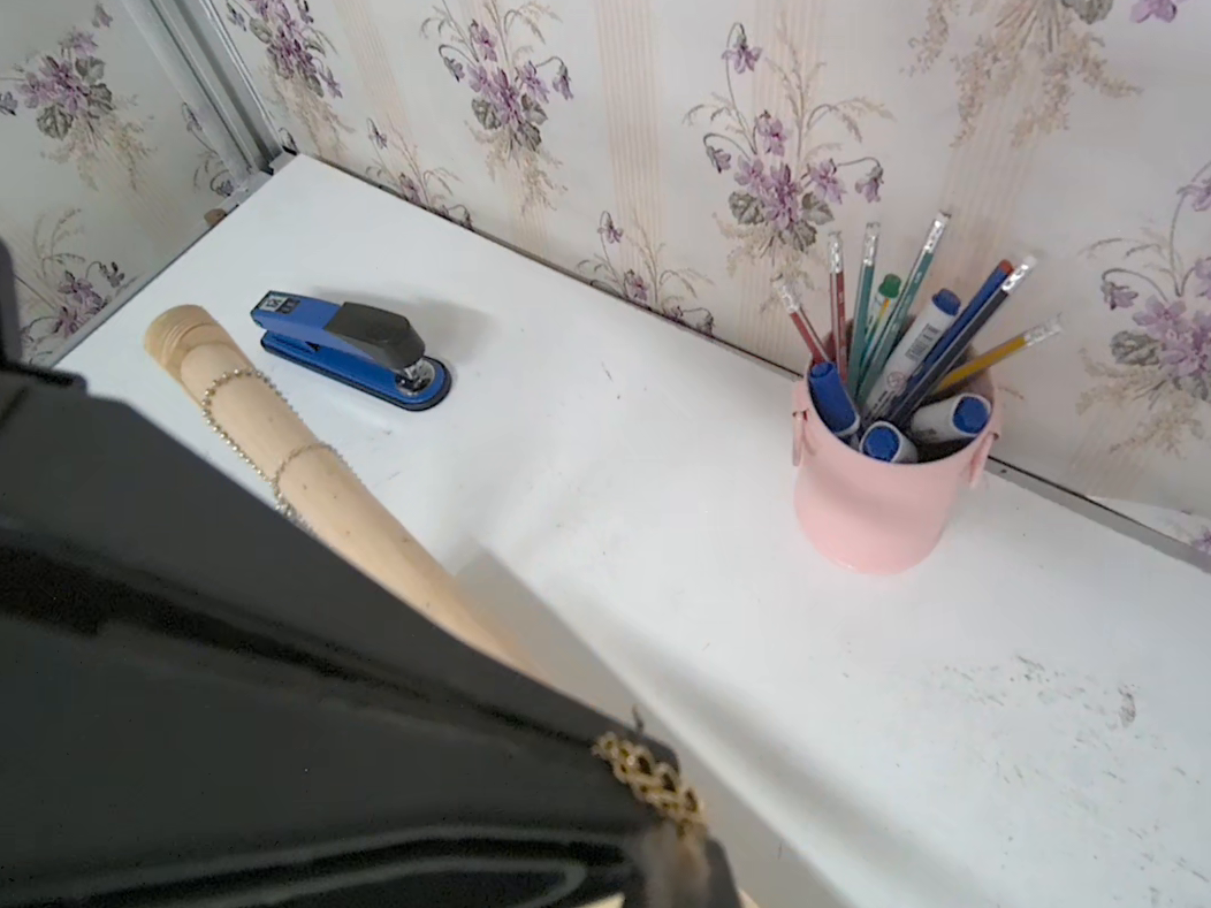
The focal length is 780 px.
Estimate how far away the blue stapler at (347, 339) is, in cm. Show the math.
Actual span ≈ 15.0 cm
Opposite edges: (257, 302), (451, 382)
Span in pixels = √((451 − 257)² + (382 − 302)²) = 210 px
Distance from the camera = focal length × actual span ÷ span in pixels = 780 × 15.0 ÷ 210 = 55.7 cm
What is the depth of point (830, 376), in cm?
38.7
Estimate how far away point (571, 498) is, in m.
0.503
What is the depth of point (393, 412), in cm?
54.8
